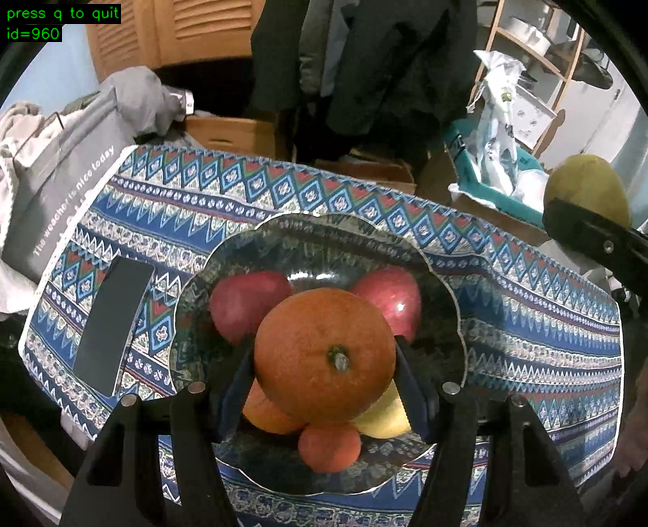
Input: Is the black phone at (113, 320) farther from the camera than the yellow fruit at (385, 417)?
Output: Yep
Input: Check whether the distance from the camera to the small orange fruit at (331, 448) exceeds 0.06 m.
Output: Yep
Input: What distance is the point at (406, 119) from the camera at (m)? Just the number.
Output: 0.473
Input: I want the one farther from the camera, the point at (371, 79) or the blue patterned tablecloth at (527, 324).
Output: point at (371, 79)
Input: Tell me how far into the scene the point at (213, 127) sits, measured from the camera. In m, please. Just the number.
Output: 0.625
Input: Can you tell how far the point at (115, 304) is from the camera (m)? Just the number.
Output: 0.205
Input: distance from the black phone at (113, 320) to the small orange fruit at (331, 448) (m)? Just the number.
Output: 0.249
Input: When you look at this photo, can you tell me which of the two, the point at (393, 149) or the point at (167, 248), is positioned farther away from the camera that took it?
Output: point at (393, 149)
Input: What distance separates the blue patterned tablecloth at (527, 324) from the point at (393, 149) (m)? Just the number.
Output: 0.647
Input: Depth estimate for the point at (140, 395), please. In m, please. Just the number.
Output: 0.173
